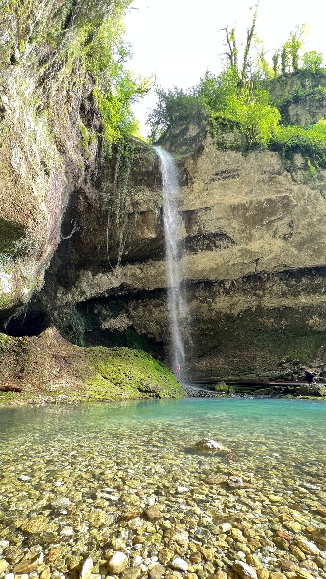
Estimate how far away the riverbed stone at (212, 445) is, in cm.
275.6
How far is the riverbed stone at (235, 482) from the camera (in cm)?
196.2
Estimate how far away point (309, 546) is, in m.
1.305
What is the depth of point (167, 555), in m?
1.252
